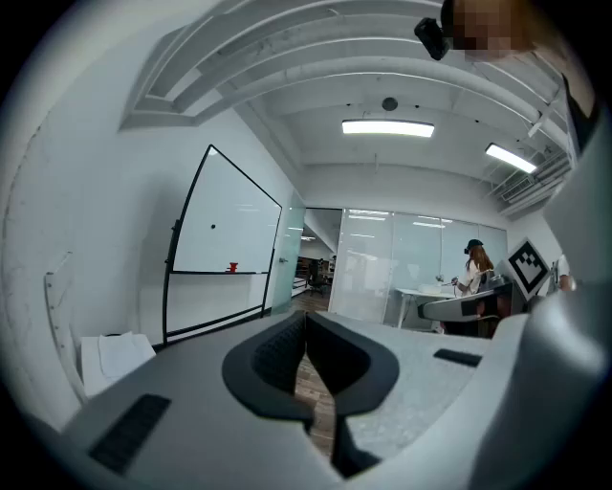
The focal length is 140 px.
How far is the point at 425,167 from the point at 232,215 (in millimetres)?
4151

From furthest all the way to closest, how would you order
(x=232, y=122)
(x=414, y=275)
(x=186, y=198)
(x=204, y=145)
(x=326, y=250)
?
(x=326, y=250)
(x=414, y=275)
(x=232, y=122)
(x=204, y=145)
(x=186, y=198)

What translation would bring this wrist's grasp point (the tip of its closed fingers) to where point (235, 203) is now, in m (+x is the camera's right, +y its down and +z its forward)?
(-0.598, -0.388, 1.030)

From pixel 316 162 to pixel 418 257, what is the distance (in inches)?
123.12

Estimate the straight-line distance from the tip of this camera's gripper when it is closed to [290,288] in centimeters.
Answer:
314.2

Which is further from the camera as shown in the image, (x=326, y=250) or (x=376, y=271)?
(x=326, y=250)

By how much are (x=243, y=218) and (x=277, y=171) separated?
1.353m

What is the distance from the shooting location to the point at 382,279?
2.687m

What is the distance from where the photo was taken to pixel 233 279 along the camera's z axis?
162.1 cm

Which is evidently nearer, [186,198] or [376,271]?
[186,198]

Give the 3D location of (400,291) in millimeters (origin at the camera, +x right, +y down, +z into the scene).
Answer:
(1827, 939, 2403)

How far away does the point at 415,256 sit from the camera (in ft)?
8.380

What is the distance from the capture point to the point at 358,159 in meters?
2.841

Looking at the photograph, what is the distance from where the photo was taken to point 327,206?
331.5 cm

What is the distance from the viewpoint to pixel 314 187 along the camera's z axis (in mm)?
3493

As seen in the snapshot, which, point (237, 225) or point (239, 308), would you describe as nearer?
point (237, 225)

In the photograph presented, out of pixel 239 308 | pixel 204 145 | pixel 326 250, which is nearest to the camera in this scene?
pixel 204 145

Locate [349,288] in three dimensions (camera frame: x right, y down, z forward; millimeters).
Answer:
(932, 963, 2872)

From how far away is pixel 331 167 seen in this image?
342.0cm

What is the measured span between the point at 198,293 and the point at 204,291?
68 millimetres

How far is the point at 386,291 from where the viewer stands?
262.2 centimetres

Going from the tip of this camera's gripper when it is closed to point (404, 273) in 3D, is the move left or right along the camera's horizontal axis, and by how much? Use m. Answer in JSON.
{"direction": "right", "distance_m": 2.012}

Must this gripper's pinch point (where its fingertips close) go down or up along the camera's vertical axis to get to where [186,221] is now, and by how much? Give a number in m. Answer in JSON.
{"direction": "up", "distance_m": 0.187}

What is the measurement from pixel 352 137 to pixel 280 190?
5.887 ft

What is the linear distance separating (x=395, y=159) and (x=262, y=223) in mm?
3121

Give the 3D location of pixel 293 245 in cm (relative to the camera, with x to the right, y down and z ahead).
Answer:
(-25.1, 6.0, 303.2)

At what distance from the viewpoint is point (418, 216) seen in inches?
104.38
